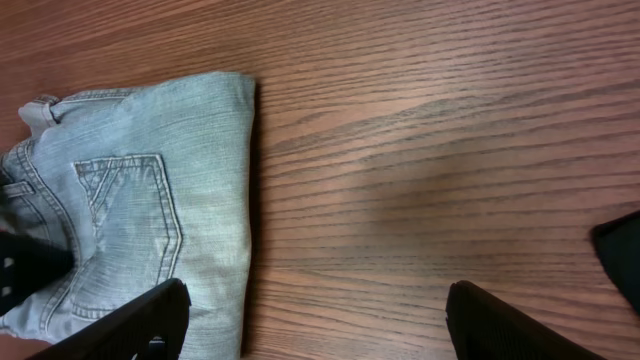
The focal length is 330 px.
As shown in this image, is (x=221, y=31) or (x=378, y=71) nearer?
(x=378, y=71)

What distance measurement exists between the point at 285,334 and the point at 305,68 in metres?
0.211

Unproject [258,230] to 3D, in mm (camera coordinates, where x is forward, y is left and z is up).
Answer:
(263, 47, -42)

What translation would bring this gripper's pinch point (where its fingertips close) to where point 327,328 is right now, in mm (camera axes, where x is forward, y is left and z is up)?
(158, -8, -82)

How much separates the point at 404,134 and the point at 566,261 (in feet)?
0.412

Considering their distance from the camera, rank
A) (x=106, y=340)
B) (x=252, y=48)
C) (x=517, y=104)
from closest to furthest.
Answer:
1. (x=106, y=340)
2. (x=517, y=104)
3. (x=252, y=48)

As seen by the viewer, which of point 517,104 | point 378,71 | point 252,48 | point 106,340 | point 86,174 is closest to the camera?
point 106,340

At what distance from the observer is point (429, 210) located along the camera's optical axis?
0.719 ft

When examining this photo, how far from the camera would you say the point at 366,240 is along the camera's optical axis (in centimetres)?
23.5

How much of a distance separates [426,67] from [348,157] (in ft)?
0.257

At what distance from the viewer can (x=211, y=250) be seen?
0.234m

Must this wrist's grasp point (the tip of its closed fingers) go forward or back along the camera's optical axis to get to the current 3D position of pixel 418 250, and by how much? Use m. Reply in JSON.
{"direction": "forward", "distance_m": 0.130}

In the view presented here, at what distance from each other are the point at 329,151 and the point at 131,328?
0.183m

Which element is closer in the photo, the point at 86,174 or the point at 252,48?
the point at 252,48

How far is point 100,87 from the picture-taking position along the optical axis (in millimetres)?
300

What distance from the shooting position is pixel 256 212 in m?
0.262

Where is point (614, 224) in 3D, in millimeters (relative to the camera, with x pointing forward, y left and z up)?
(186, -172, -27)

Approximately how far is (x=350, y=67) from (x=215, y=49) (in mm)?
112

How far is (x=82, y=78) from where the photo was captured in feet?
1.004

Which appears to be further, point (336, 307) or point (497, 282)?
point (336, 307)

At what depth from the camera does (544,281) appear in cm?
20.2

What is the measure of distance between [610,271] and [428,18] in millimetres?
187

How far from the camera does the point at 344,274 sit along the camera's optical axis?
9.59 inches

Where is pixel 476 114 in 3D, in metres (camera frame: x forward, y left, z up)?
(0.203, -0.100, 0.040)

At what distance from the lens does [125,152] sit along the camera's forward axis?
26.4cm

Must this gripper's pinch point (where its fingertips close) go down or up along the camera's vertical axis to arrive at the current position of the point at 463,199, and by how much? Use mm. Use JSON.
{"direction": "up", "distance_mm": 21}

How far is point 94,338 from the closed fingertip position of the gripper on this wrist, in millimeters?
54
